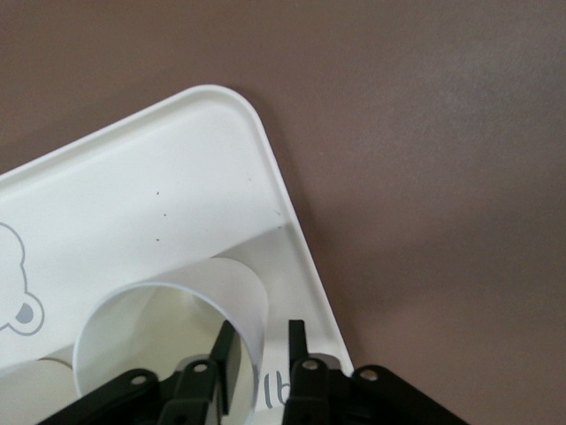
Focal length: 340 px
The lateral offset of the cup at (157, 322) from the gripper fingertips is 0.060 m to the left.
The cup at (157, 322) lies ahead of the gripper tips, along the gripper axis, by 0.027 m.
